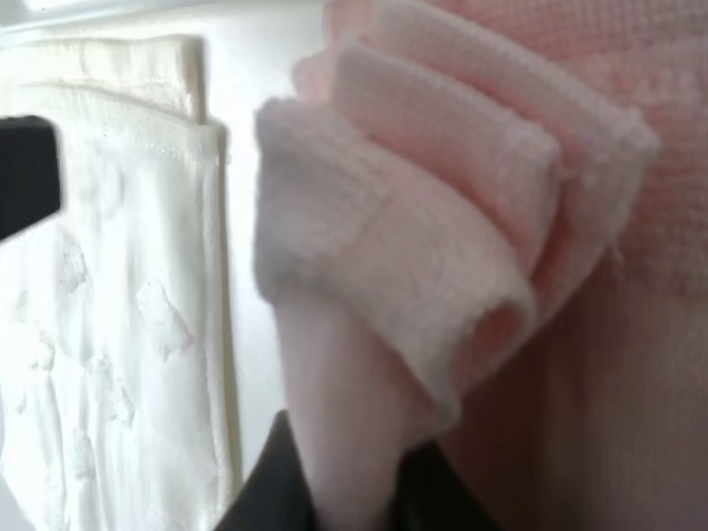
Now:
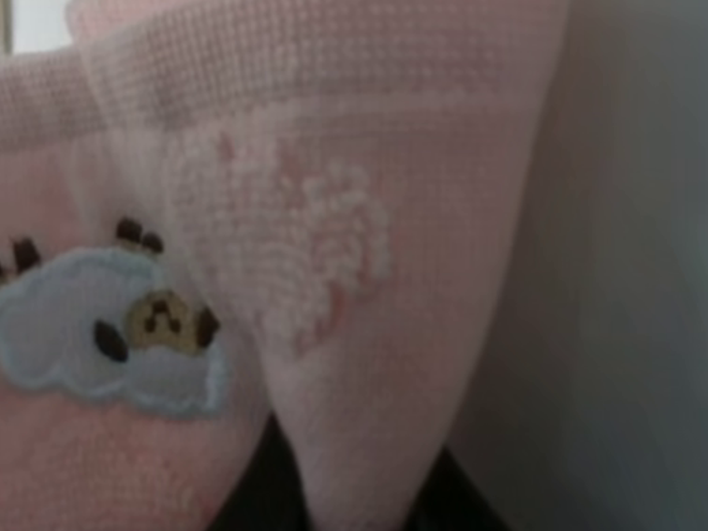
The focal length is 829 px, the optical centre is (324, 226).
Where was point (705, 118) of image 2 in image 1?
out of view
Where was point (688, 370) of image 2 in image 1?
out of view
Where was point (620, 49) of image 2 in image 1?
out of view
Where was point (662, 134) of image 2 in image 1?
out of view
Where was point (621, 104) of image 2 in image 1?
out of view
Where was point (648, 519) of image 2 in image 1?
out of view
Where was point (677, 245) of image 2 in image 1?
out of view
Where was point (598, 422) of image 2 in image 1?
out of view
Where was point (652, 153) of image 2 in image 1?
out of view
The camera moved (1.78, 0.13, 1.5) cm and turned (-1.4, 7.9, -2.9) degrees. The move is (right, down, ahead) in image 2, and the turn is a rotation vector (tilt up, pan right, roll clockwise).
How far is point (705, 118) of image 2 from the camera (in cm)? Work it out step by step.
Match in image 1: out of view, so can't triangulate
Estimated depth ~ 10.5 cm
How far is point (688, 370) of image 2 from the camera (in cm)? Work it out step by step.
Match in image 1: out of view, so can't triangulate
Estimated depth ~ 10.9 cm
